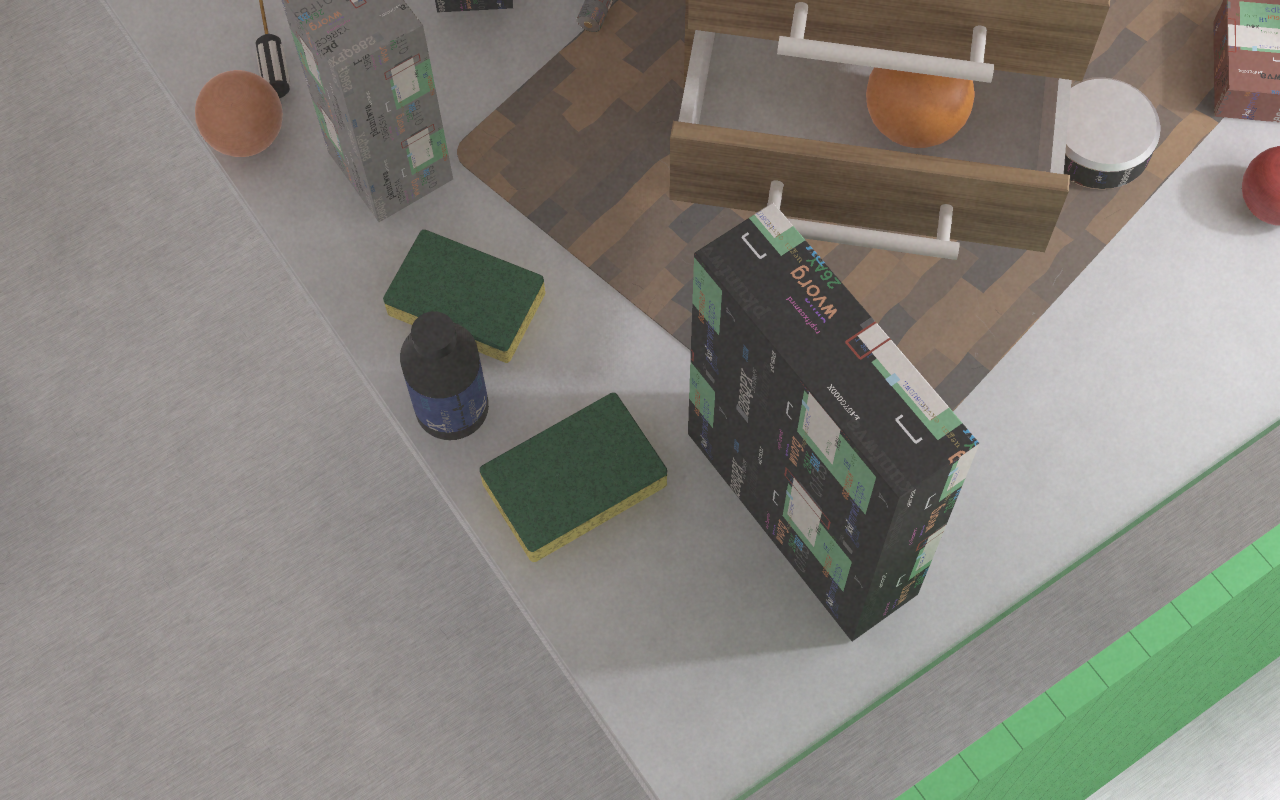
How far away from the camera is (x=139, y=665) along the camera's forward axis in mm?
2199

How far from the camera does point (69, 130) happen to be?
2503 mm

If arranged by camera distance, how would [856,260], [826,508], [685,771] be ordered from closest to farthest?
[826,508] → [685,771] → [856,260]

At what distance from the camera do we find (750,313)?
1091mm

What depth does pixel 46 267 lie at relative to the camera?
241.8cm

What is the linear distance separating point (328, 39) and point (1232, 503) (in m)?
1.423

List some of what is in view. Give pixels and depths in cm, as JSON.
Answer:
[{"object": "ball", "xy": [238, 113], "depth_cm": 141.0}]

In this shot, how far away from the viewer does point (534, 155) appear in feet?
4.792

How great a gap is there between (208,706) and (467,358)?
1.048m

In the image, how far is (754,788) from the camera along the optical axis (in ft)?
4.161

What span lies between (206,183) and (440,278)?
3.858 feet

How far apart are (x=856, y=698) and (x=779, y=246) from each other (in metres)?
0.351

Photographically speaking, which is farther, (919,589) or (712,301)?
(919,589)

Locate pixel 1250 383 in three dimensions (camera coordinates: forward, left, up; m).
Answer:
(1.377, -0.452, 0.012)

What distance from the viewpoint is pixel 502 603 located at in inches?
87.62

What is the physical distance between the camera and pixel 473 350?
4.237 ft

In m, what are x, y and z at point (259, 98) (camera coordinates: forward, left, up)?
(1.417, 0.290, 0.230)

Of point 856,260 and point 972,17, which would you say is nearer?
point 972,17
